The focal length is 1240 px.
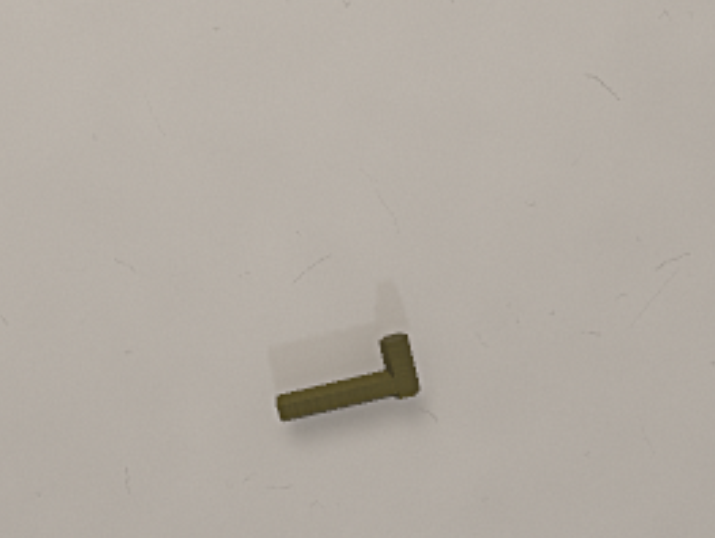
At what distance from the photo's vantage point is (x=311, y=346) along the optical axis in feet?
1.346

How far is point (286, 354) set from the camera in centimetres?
41.1

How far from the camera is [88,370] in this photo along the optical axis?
411mm

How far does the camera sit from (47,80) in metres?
0.390

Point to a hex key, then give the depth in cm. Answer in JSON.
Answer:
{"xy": [360, 387], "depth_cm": 40.5}
